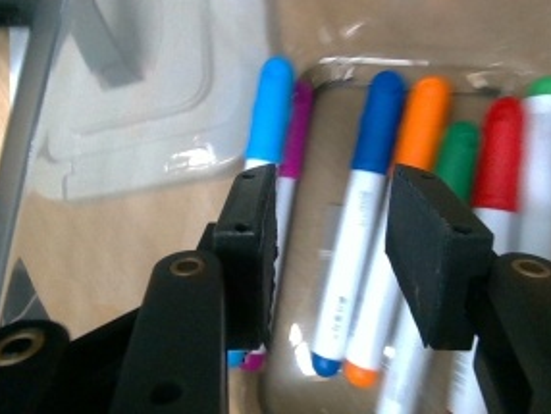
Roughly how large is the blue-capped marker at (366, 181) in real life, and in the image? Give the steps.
Physical size ≈ 13.6 cm
Edge pixels: (323, 376), (391, 72)
Size in the image = √((391 − 323)² + (376 − 72)²) = 312 px
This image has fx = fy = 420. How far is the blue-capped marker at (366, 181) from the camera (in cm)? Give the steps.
Distance from the camera = focal length × physical size / size in the image = 420 × 13.6 / 312 = 18.3 cm
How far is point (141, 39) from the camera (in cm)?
23.7
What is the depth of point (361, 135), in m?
0.18
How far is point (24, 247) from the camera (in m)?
0.25
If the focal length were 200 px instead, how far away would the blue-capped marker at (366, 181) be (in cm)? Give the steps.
Distance from the camera = focal length × physical size / size in the image = 200 × 13.6 / 312 = 8.7 cm
